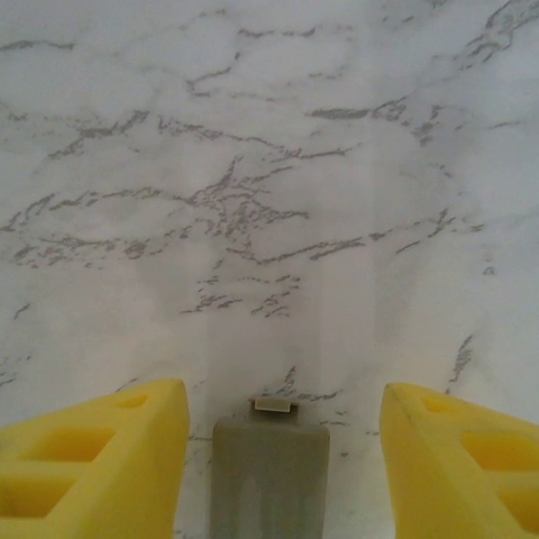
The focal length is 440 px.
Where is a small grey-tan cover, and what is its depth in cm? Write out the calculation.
Pixel: (270, 477)
Endpoints: (211, 466), (327, 470)
Size in the image = √((327 − 211)² + (470 − 466)²) = 116 px
Actual size ≈ 2.5 cm
Distance = focal length × actual size / size in the image = 440 × 2.5 / 116 = 9.5 cm
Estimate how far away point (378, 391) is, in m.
0.097
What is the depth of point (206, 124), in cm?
9.7
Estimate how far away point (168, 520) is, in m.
0.083
